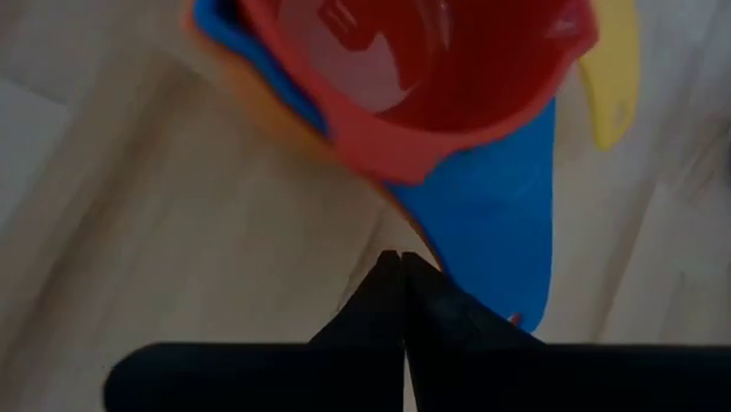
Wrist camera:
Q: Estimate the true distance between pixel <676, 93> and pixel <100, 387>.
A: around 28.3 centimetres
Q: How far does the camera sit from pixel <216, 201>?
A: around 11.5 centimetres
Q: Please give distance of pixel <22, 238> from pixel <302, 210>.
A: around 7.3 centimetres
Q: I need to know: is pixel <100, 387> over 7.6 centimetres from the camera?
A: yes
